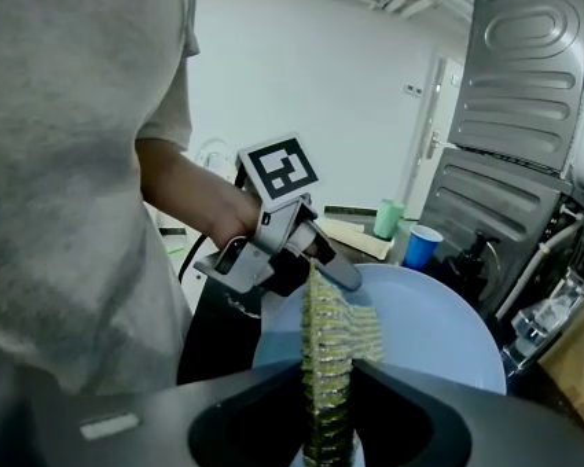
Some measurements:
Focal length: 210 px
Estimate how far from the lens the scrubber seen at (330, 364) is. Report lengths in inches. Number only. 3.1
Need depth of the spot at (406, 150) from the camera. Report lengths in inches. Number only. 80.8
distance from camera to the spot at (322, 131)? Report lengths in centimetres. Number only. 196.6
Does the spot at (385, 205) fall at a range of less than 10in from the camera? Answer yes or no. No
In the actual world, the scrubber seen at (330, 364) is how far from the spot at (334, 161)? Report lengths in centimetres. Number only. 222.6
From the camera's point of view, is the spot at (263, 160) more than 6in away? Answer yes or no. Yes
